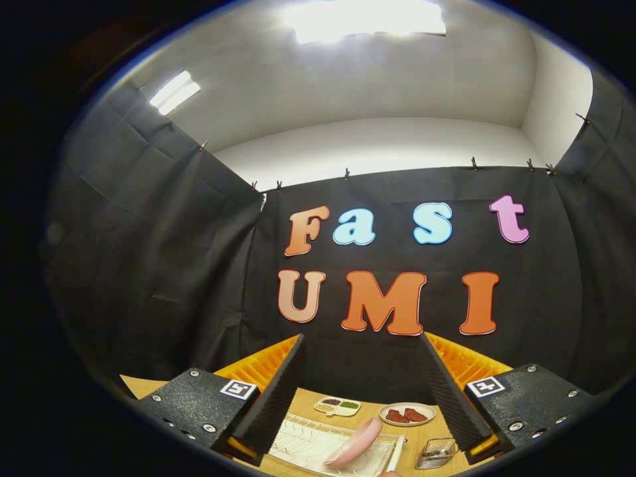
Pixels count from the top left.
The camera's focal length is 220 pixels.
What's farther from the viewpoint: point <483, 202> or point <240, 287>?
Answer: Point <240, 287>.
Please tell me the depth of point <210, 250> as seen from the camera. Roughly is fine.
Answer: 113 cm.
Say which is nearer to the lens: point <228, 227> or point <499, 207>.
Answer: Point <499, 207>.
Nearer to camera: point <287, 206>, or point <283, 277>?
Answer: Point <283, 277>.
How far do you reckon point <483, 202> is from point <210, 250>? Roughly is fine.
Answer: 143 cm.
